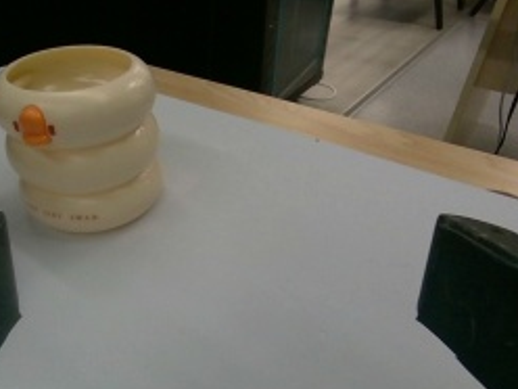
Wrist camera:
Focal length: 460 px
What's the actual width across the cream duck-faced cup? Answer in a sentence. It measures about 0.094 m.
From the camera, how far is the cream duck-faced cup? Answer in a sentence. I'd estimate 0.251 m.
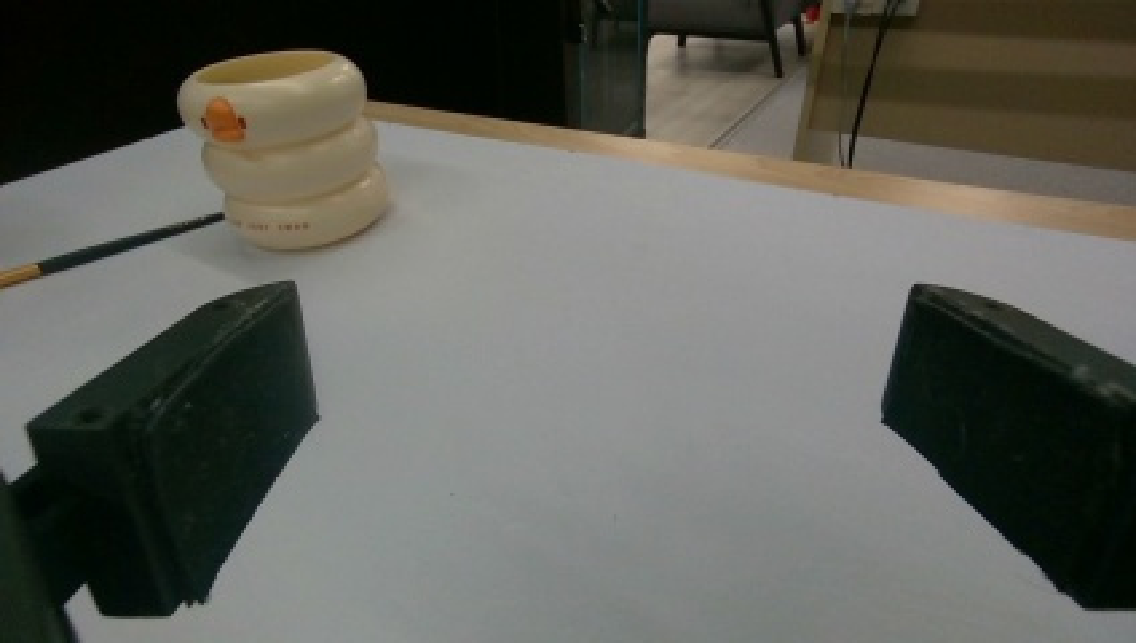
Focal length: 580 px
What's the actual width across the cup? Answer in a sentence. It measures about 0.097 m.
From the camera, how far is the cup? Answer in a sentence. I'd estimate 0.306 m.
